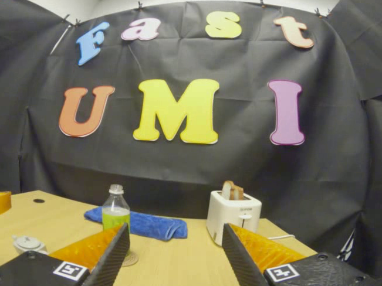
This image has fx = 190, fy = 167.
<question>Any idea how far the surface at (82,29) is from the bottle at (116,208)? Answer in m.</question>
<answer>1.526 m</answer>
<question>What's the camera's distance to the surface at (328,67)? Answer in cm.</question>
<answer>66.0 cm</answer>
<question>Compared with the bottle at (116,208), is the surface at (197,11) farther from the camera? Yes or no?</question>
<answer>yes</answer>
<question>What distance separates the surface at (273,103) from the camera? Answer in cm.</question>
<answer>70.8 cm</answer>
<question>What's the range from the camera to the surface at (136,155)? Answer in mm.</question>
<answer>773 mm</answer>
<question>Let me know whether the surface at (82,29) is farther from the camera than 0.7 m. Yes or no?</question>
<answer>yes</answer>
